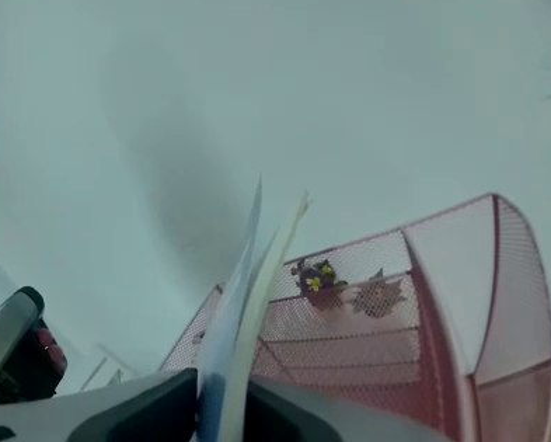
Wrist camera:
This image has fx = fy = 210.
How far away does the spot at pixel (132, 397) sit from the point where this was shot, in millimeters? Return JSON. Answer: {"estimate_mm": 46}
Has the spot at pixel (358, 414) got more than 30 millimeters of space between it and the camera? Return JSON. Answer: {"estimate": true}
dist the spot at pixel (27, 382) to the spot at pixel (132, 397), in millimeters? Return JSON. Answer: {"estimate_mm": 157}
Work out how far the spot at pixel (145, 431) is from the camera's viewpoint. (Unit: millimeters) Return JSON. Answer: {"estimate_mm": 40}
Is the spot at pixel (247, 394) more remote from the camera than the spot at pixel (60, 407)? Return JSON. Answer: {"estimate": true}
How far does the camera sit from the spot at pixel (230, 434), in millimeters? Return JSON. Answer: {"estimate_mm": 56}
